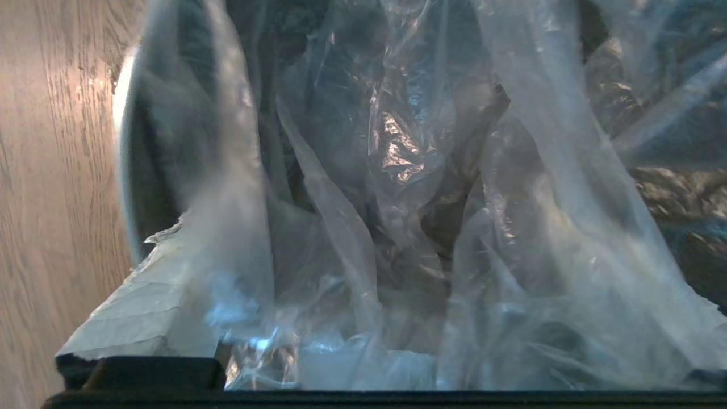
depth of the surface at column 93, row 293 (meters) = 0.654
depth of the surface at column 42, row 201 (meters) = 0.638
the surface at column 55, row 153 depth (meters) = 0.601
the surface at column 55, row 153 to the surface at column 42, row 201 dist (meters) = 0.102
the surface at column 42, row 295 distance to camera (meters) = 0.700
true distance the surface at column 42, row 295 to the surface at column 41, row 92 (meters) = 0.388
3D dist the surface at column 93, row 293 to the surface at column 107, row 40 (meters) = 0.432
